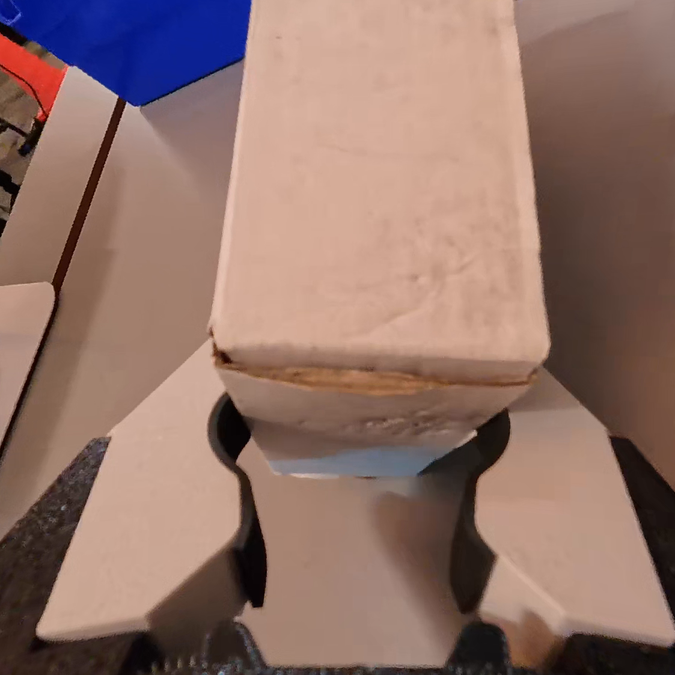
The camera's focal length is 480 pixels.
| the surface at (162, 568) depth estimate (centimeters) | 6.7 |
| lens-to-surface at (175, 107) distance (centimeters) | 39.2 |
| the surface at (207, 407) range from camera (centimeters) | 9.9 |
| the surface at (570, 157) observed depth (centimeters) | 18.1 |
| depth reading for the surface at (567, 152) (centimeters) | 18.2 |
